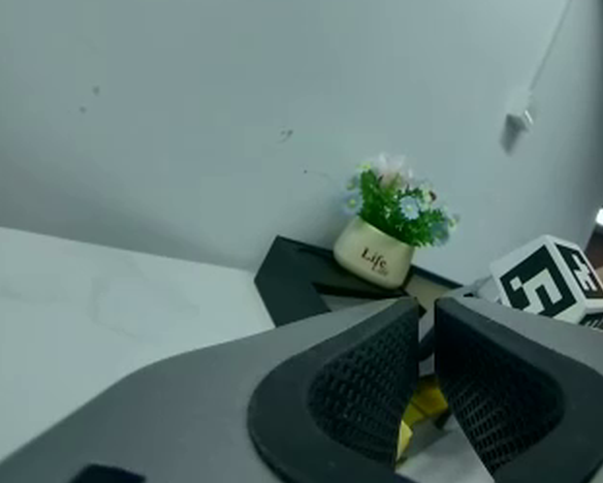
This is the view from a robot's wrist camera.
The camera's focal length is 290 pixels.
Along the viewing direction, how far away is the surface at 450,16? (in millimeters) About 390 mm.
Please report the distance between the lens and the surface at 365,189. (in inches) About 16.8 in.
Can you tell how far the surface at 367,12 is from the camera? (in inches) About 13.9 in.
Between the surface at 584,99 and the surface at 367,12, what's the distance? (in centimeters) About 113.7 cm.
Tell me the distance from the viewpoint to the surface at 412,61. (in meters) About 0.420 m.
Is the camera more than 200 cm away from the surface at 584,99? No.
